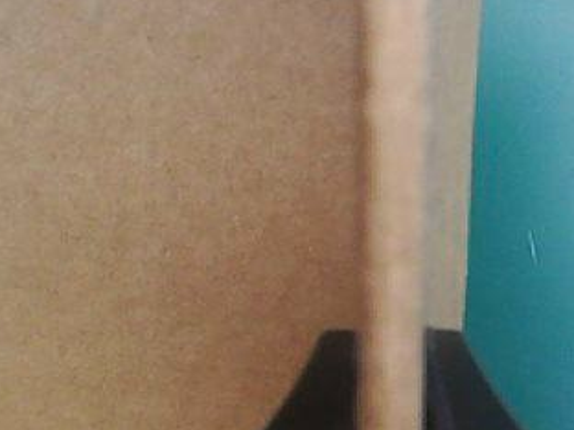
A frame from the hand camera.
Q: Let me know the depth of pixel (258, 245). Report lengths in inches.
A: about 7 inches
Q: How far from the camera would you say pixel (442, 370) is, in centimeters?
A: about 10 centimeters
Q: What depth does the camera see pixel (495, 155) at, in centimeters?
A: about 32 centimeters
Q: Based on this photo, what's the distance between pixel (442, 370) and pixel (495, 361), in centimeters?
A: about 22 centimeters
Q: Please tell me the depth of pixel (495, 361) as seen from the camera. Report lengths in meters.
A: about 0.31 meters
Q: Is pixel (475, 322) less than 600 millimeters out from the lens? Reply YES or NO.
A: YES
